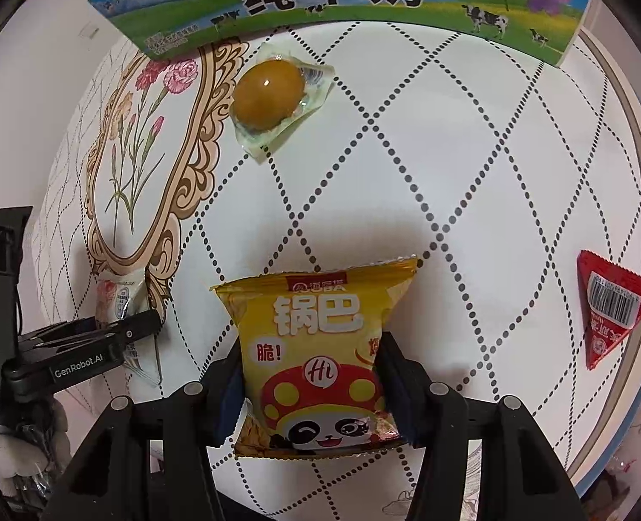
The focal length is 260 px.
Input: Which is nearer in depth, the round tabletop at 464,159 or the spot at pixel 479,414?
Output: spot at pixel 479,414
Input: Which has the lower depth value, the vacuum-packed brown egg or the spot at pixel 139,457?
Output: spot at pixel 139,457
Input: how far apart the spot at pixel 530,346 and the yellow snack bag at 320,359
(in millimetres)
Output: 101
